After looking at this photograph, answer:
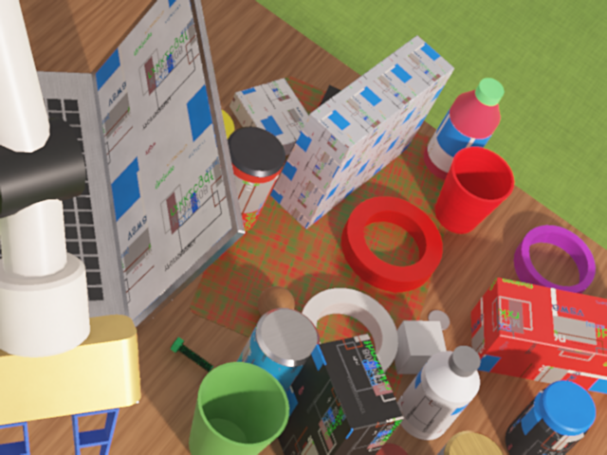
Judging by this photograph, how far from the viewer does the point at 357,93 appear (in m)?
1.686

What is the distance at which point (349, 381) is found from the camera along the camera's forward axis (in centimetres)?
147.4

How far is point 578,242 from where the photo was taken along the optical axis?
1843mm

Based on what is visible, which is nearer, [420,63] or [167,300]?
[167,300]

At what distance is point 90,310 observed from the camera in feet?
5.283

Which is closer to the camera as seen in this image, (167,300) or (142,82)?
(167,300)

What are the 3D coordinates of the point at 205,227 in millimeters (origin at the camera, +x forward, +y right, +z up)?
(1521, -96, 0)

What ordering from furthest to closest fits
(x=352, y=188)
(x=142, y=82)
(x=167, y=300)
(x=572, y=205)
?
(x=572, y=205) → (x=352, y=188) → (x=142, y=82) → (x=167, y=300)

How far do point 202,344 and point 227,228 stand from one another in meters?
0.199

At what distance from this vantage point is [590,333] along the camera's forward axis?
1.703 meters

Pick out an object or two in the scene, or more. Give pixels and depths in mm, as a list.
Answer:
- jar (552,421): 1597 mm
- laptop (148,163): 1636 mm

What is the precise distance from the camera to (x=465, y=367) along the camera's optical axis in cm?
156.7

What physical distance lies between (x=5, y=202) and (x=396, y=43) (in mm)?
1974

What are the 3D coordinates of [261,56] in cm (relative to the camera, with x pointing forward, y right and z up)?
(189.0, -5.2, 20.9)

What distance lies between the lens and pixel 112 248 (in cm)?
166.0

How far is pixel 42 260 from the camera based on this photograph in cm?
100.3

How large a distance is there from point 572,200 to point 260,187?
1259 mm

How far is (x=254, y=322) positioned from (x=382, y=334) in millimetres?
140
